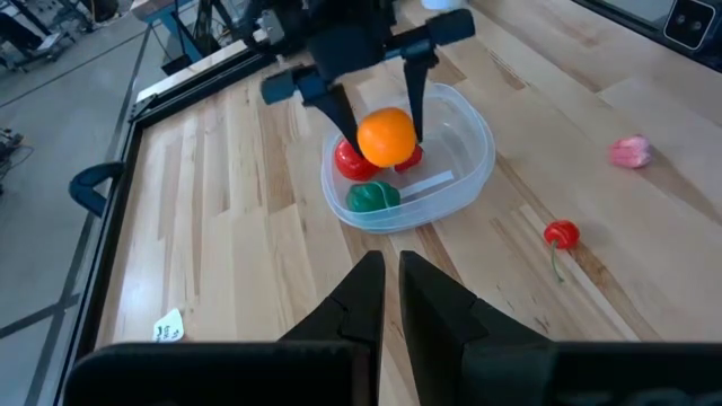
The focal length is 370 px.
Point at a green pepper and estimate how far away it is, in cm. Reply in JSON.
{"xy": [372, 196], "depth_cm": 35.7}
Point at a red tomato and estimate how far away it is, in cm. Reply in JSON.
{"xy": [562, 231], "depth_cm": 29.2}
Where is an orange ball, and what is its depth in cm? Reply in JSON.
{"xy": [387, 134], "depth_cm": 31.2}
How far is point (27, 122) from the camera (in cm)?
359.0
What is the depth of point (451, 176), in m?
0.380
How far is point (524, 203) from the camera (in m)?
0.337
